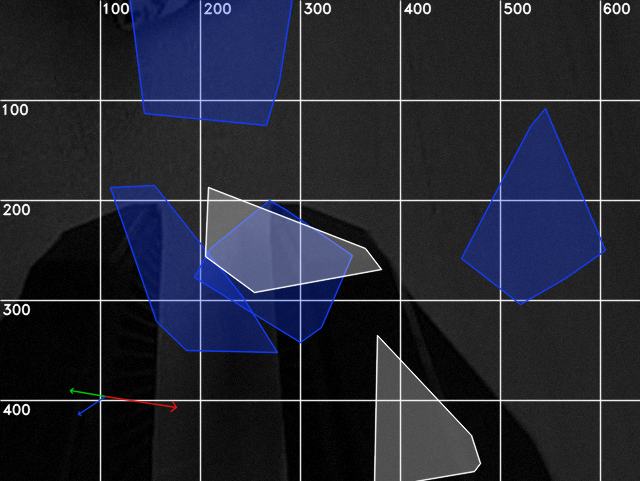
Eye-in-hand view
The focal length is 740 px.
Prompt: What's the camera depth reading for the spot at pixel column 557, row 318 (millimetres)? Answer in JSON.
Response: {"value_mm": 139}

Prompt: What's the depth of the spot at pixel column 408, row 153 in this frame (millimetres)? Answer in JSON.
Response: {"value_mm": 134}

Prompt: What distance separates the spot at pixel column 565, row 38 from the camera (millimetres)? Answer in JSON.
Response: {"value_mm": 150}

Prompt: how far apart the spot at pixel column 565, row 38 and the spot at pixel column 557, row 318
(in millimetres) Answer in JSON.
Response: {"value_mm": 54}

